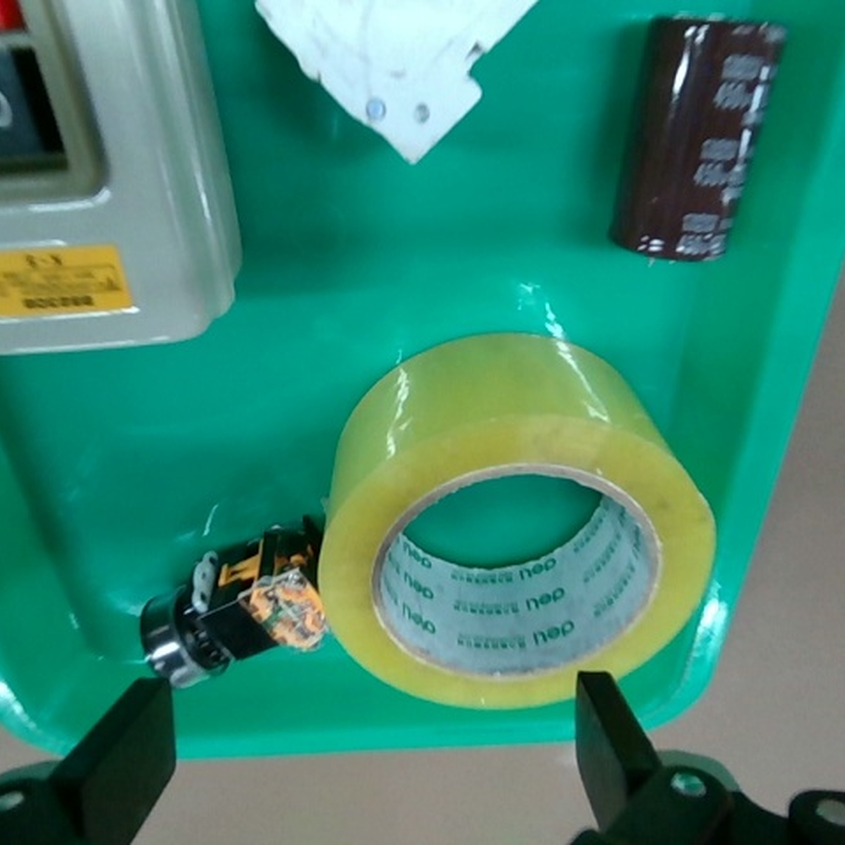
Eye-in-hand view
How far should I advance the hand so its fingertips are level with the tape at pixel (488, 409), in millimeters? Looks like 8 mm.
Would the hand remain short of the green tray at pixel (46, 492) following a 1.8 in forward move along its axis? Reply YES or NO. YES
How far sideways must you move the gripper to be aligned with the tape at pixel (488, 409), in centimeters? I'd say 3 cm right.
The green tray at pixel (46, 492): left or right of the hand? Going by the photo, left.
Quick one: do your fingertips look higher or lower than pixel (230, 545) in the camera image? The fingertips are lower in the camera image.
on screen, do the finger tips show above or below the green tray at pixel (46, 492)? In the image, the finger tips are below the green tray at pixel (46, 492).
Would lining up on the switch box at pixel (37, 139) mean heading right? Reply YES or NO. NO
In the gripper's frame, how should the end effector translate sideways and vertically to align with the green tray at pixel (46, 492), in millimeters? Move 111 mm left and 37 mm up.
